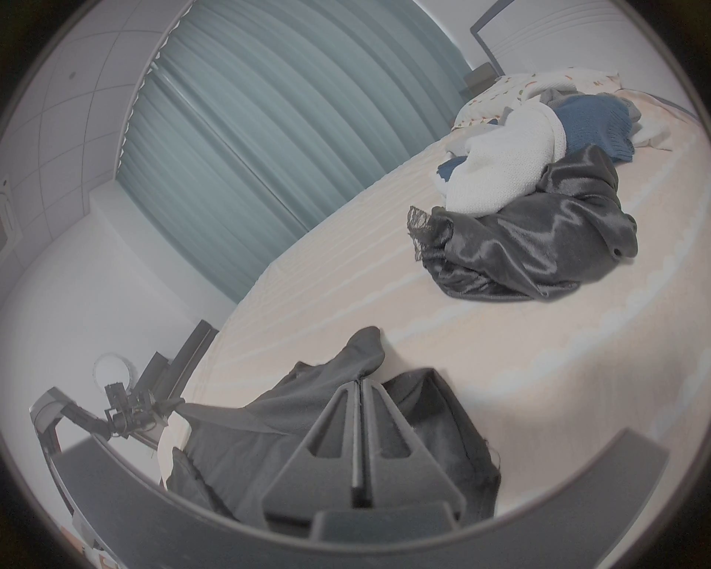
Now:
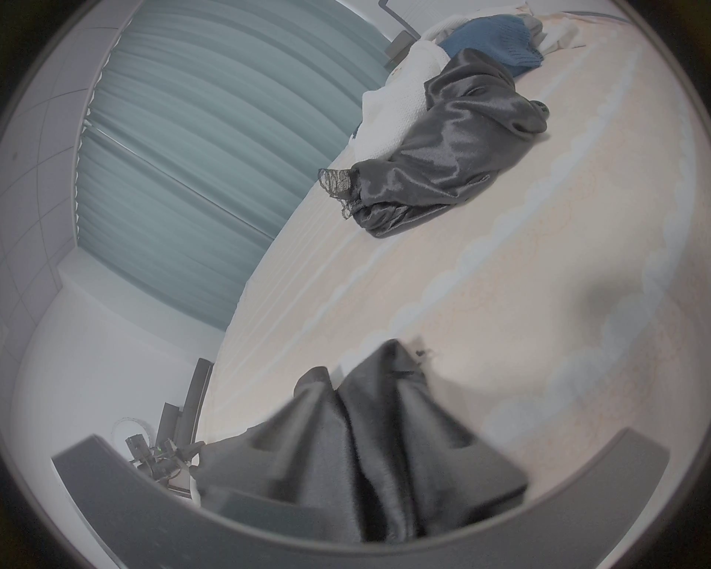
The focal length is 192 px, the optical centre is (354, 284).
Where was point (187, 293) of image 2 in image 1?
[209, 256]
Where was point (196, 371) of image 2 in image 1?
[195, 331]
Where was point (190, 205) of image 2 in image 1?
[235, 175]
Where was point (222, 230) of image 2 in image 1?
[260, 207]
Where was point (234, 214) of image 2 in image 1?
[276, 195]
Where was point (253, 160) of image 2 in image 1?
[309, 148]
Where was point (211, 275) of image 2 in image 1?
[237, 246]
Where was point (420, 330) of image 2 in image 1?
[482, 417]
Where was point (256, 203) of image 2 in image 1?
[300, 191]
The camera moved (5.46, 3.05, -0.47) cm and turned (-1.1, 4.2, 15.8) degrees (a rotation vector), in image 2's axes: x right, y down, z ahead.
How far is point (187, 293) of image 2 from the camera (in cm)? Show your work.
In image 1: (209, 256)
Lens distortion: too large to triangulate
Estimated depth ~ 165.4 cm
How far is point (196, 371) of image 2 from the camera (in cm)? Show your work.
In image 1: (195, 331)
Lens distortion: too large to triangulate
Estimated depth ~ 167.1 cm
